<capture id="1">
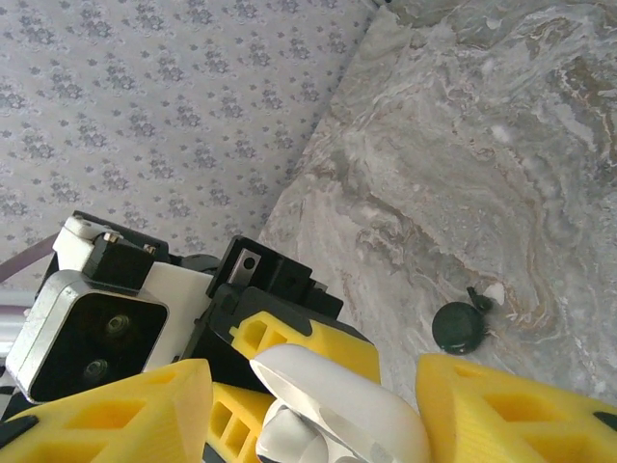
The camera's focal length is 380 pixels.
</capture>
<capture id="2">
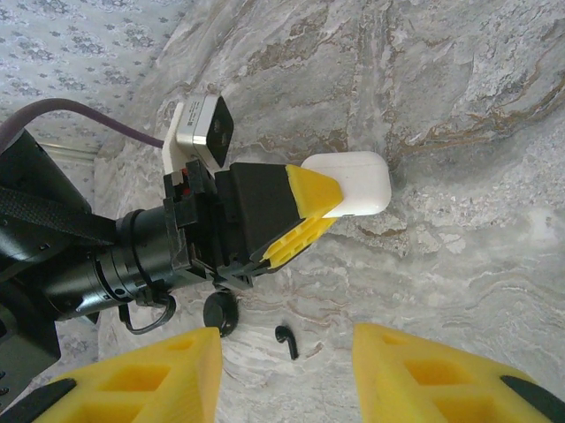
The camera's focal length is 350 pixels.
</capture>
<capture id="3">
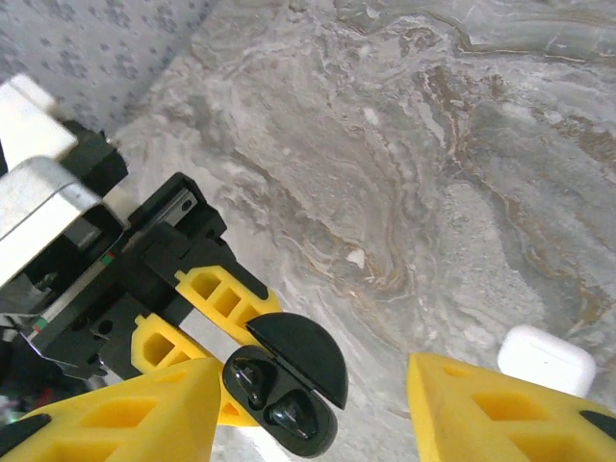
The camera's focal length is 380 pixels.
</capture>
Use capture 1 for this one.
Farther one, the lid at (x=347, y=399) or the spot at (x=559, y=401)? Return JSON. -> {"answer": "lid at (x=347, y=399)"}
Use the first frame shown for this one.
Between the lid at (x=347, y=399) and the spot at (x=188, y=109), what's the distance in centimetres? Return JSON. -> {"answer_cm": 73.4}
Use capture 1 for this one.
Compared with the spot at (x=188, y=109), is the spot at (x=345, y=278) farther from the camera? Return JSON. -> {"answer": false}
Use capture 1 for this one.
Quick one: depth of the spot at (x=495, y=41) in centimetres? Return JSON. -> {"answer_cm": 46.9}
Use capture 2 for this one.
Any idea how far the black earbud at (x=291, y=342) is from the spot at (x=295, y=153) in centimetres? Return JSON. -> {"answer_cm": 17.3}
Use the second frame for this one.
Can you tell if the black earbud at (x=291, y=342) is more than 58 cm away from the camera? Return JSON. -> {"answer": false}
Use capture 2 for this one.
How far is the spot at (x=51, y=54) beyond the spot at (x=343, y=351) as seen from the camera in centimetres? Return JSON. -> {"answer_cm": 32.2}
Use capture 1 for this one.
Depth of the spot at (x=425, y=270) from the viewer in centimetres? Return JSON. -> {"answer_cm": 42.1}
